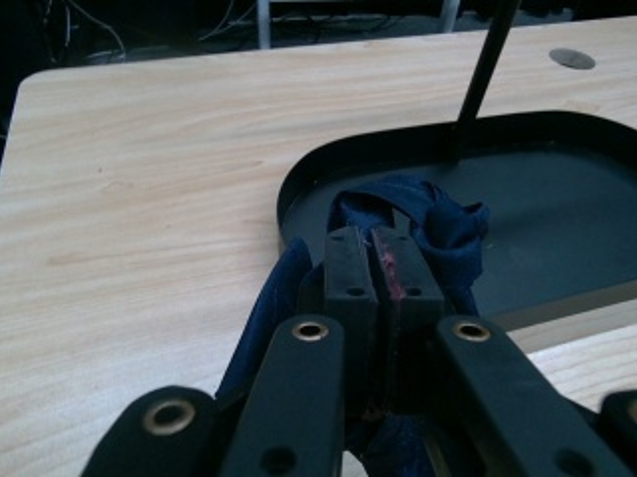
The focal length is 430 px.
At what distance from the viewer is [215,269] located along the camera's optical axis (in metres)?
0.26

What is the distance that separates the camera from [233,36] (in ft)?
5.84

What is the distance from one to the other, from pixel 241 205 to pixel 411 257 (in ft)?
0.70

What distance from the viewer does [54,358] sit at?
0.21 metres

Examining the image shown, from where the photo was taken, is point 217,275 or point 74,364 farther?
point 217,275

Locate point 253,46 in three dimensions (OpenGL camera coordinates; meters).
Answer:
(-0.259, 0.771, -1.733)

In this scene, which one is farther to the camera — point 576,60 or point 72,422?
point 576,60

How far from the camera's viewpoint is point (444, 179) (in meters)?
0.32

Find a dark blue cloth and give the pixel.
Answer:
(428, 221)

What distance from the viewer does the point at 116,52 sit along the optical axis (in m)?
1.62

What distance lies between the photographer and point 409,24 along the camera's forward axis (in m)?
1.98

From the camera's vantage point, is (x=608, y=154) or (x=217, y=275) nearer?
(x=217, y=275)

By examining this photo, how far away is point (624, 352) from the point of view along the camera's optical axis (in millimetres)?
234

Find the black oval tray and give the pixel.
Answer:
[600, 209]

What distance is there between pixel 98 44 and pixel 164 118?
5.113 feet

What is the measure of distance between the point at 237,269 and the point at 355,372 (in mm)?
186

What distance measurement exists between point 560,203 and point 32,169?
37.6 cm

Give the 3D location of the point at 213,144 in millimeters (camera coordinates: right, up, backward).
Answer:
(-80, 73, -333)

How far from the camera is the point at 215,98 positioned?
0.38 m
